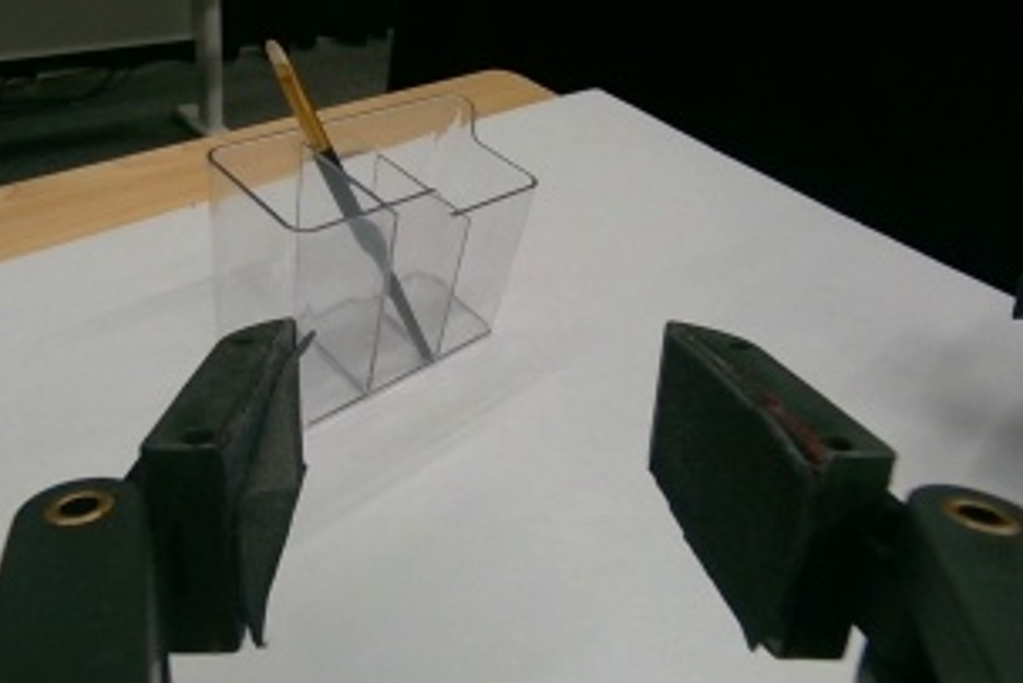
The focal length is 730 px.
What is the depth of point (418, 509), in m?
0.284
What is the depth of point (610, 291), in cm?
41.4
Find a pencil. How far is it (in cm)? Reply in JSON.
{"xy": [311, 126], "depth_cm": 28.1}
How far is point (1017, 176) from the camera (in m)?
0.672
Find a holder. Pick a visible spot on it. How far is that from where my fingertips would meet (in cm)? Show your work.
Where the fingertips would meet: pixel (469, 392), depth ≈ 11.4 cm
Holder: pixel (365, 243), depth ≈ 25.5 cm
Ahead = object depth − fingertip depth = 25.5 − 11.4 = 14.1 cm
Right of the fingertips ≈ -2.4 cm
Down from the fingertips ≈ -4.2 cm
Straight-line distance = √(ahead² + right² + down²) = √(14.1² + (-2.4)² + (-4.2)²) = 14.9 cm
